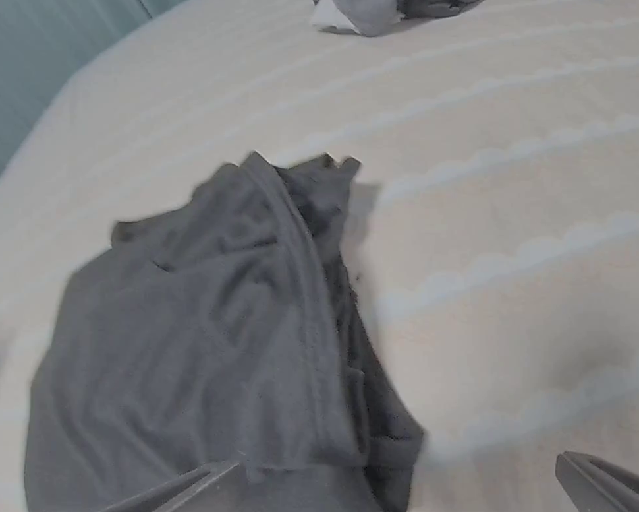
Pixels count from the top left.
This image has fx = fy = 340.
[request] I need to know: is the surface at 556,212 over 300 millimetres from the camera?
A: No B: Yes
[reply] A
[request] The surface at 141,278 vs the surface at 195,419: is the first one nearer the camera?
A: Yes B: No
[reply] B
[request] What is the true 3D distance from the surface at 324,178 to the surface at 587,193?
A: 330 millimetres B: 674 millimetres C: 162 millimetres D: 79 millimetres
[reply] C
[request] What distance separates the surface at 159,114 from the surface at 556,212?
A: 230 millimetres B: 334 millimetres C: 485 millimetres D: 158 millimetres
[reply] C
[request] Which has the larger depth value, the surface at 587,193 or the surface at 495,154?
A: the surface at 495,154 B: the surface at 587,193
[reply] A
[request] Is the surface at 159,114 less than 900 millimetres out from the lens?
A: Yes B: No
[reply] A
